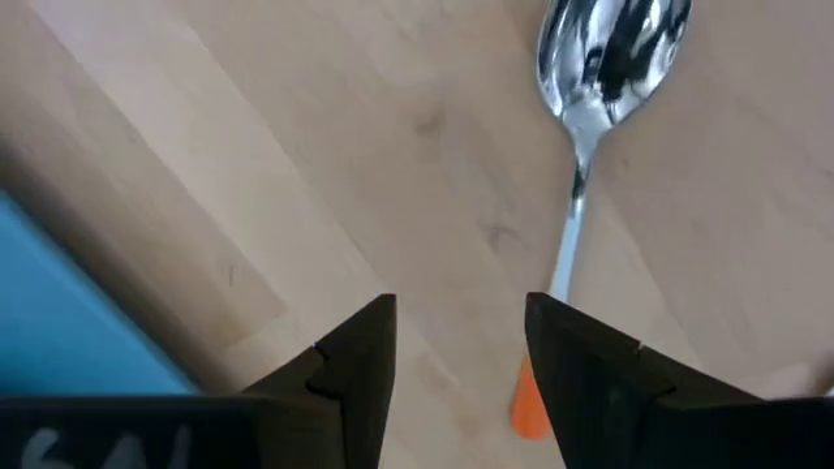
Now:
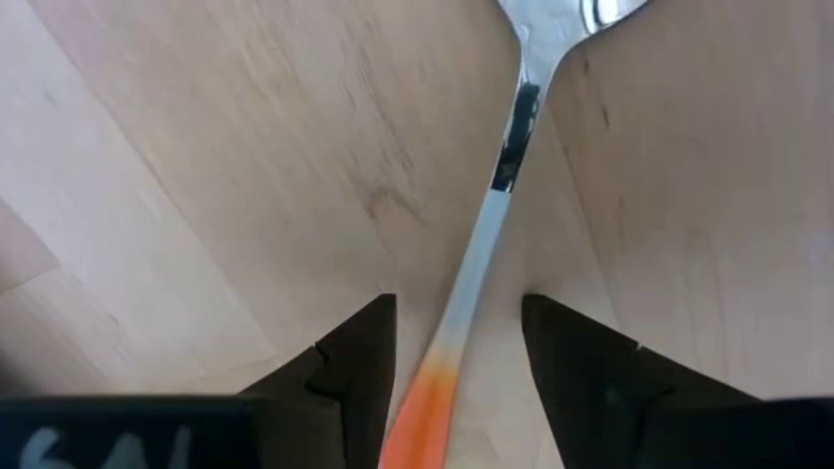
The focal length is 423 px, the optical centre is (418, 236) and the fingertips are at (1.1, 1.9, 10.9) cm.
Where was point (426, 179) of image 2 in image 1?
[524, 216]
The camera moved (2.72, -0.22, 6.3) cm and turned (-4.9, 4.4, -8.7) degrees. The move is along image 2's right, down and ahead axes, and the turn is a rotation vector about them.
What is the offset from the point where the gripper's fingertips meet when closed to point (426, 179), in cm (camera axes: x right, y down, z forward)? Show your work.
Same point in image 1: (524, 216)
Lens distortion: small
Corrected for the turn = (524, 216) rotated by (4.9, -4.4, 8.7) degrees = (495, 194)
Parallax in x = 495 - 426 = 69 px
Pixels from centre = 495 - 418 = 77 px
Depth = (focal length · move right - pixels from centre · move ahead) / parallax = (423 · 2.72 - 77 · 6.3) / 69 = (1150.56 - 485.1) / 69 = 665.46 / 69 = 9.6 cm
Right of the camera = (x - centre x) · depth / focal length = (426 - 418) · 9.6 / 423 = 0.2 cm
Down from the camera = (y - centre y) · depth / focal length = (179 - 236) · 9.6 / 423 = -1.3 cm
From the fingertips = (right, down, depth) - fingertips = (0.2, -1.3, 9.6) - (1.1, 1.9, 10.9) = (-0.9, -3.2, -1.3) cm
Between the fingers? no
